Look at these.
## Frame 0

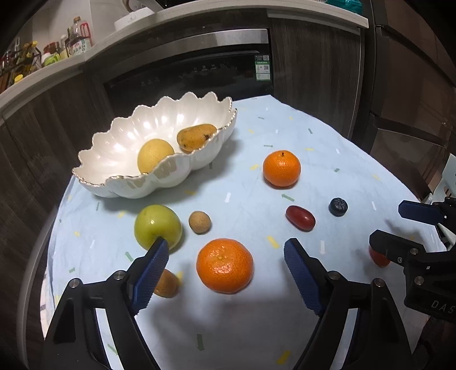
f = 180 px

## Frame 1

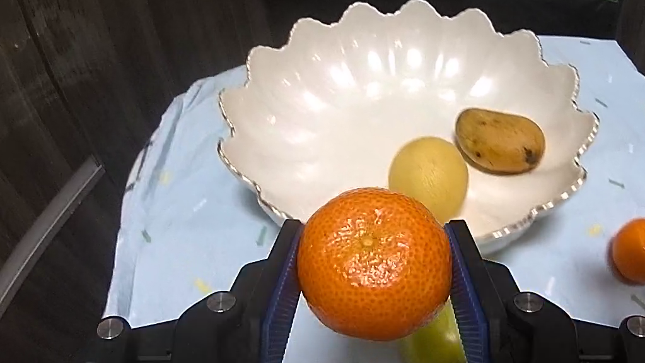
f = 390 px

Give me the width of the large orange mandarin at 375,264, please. around 4.1 cm
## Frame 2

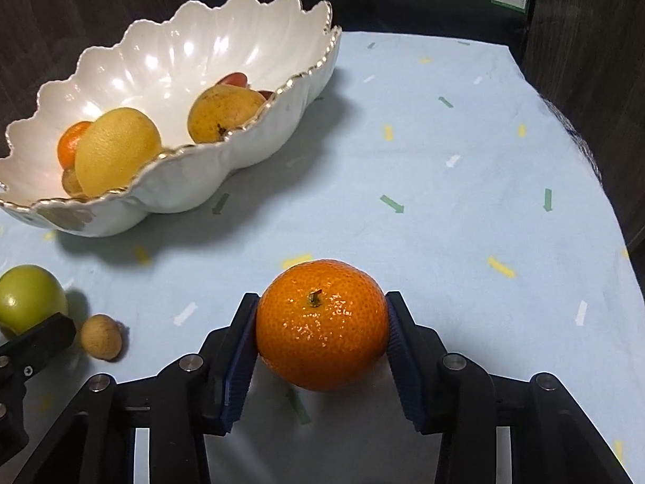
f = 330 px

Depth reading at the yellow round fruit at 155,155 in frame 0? around 20.4 cm
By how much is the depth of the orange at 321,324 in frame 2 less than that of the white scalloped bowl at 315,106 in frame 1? 25.9 cm
